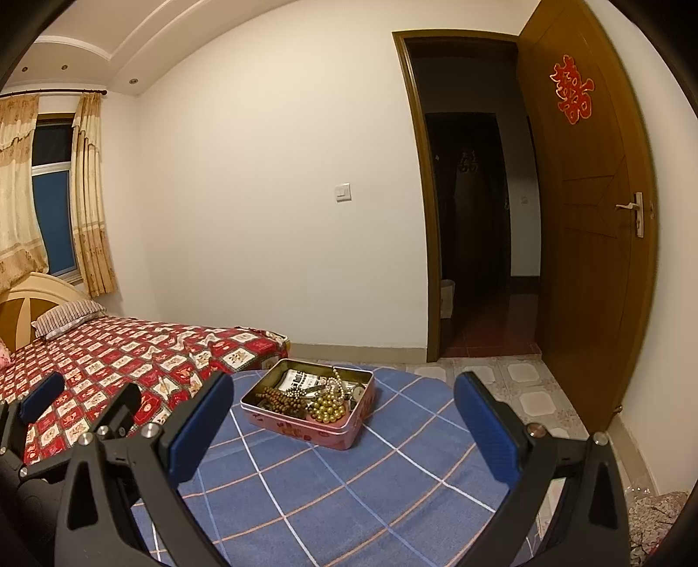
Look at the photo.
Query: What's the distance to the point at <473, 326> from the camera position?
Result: 6.5 feet
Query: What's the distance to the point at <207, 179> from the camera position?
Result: 5.4 feet
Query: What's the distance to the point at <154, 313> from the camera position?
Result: 7.2 feet
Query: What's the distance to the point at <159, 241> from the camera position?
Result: 6.4 feet
